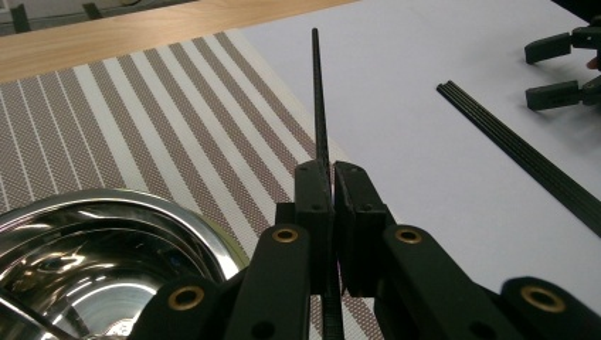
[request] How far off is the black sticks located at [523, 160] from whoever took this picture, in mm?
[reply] Around 272 mm
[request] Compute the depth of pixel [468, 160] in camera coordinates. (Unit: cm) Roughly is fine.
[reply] Around 27 cm
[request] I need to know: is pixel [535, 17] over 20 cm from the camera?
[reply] Yes
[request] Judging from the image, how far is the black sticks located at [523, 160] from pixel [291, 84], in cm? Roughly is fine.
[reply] Around 22 cm
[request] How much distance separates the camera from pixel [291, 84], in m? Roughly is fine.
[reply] Around 0.28 m
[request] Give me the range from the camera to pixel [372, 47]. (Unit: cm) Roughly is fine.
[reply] Around 33 cm
